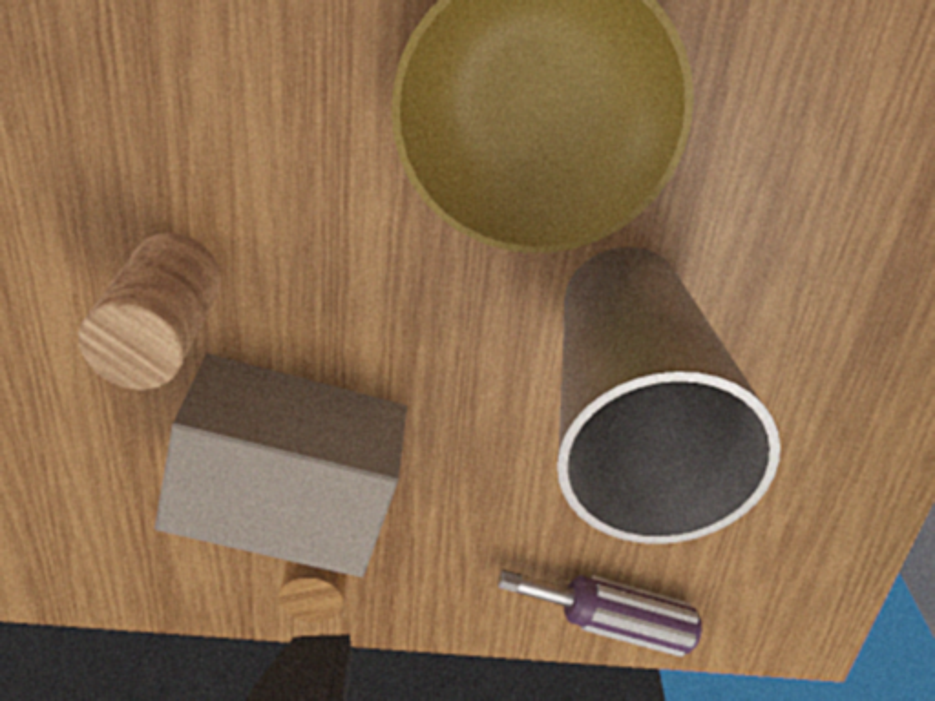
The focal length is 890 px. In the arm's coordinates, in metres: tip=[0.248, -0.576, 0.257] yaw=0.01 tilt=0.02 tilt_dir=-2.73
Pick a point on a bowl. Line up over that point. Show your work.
Bowl: pixel (541, 117)
Where the gripper would land: (543, 109)
Error right in the image ≈ -0.001 m
Error up in the image ≈ -0.003 m
Image right, in the arm's axes = (cos(yaw), sin(yaw)) = (cos(0.01), sin(0.01)) = (1.000, 0.010)
Image up, in the arm's axes = (-sin(yaw), cos(yaw)) = (-0.010, 1.000)
Move = error right · image right + error up · image up = -0.001 · (1.000, 0.010) + (-0.003) · (-0.010, 1.000) = (-0.001, -0.003) m
Goal = tip + move = (0.248, -0.576) + (-0.001, -0.003) = (0.247, -0.579) m
Distance to move = √((-0.001)² + (-0.003)²) = 0.003 m
Lined up already (within 0.02 m)? 0.003 < 0.02, so yes
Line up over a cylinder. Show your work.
Cylinder: pixel (150, 313)
Where the gripper would land: (543, 109)
Error right in the image ≈ -0.146 m
Error up in the image ≈ -0.060 m
Image right, in the arm's axes = (cos(yaw), sin(yaw)) = (cos(0.01), sin(0.01)) = (1.000, 0.010)
Image up, in the arm's axes = (-sin(yaw), cos(yaw)) = (-0.010, 1.000)
Move = error right · image right + error up · image up = -0.146 · (1.000, 0.010) + (-0.060) · (-0.010, 1.000) = (-0.145, -0.061) m
Goal = tip + move = (0.248, -0.576) + (-0.145, -0.061) = (0.103, -0.637) m
Distance to move = √((-0.145)² + (-0.061)²) = 0.157 m
Lined up already (within 0.02 m)? 0.157 ≥ 0.02, so no
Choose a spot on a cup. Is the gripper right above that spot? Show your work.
Cup: pixel (661, 429)
Where the gripper would land: (543, 109)
Error right in the image ≈ 0.049 m
Error up in the image ≈ -0.112 m
Image right, in the arm's axes = (cos(yaw), sin(yaw)) = (cos(0.01), sin(0.01)) = (1.000, 0.010)
Image up, in the arm's axes = (-sin(yaw), cos(yaw)) = (-0.010, 1.000)
Move = error right · image right + error up · image up = 0.049 · (1.000, 0.010) + (-0.112) · (-0.010, 1.000) = (0.050, -0.112) m
Goal = tip + move = (0.248, -0.576) + (0.050, -0.112) = (0.298, -0.688) m
Distance to move = √(0.050² + (-0.112)²) = 0.123 m
Lined up (within 0.02 m)? 0.123 ≥ 0.02, so no
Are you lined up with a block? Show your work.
Block: pixel (282, 466)
Where the gripper would land: (543, 109)
Error right in the image ≈ -0.106 m
Error up in the image ≈ -0.137 m
Image right, in the arm's axes = (cos(yaw), sin(yaw)) = (cos(0.01), sin(0.01)) = (1.000, 0.010)
Image up, in the arm's axes = (-sin(yaw), cos(yaw)) = (-0.010, 1.000)
Move = error right · image right + error up · image up = -0.106 · (1.000, 0.010) + (-0.137) · (-0.010, 1.000) = (-0.105, -0.138) m
Goal = tip + move = (0.248, -0.576) + (-0.105, -0.138) = (0.143, -0.714) m
Distance to move = √((-0.105)² + (-0.138)²) = 0.173 m
Lined up (within 0.02 m)? 0.173 ≥ 0.02, so no
